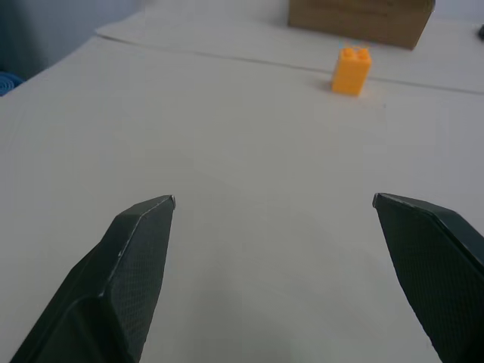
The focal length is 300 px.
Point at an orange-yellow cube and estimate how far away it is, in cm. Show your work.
Location: (352, 72)
Endpoints: (336, 66), (367, 75)
Apparent span = √((367 - 336)² + (75 - 66)²) = 32 px
Real span ≈ 3.3 cm
Depth = focal length × real span / apparent span = 300 × 3.3 / 32 = 30.9 cm
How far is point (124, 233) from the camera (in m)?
0.067
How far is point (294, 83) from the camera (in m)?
0.321
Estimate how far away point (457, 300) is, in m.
0.063
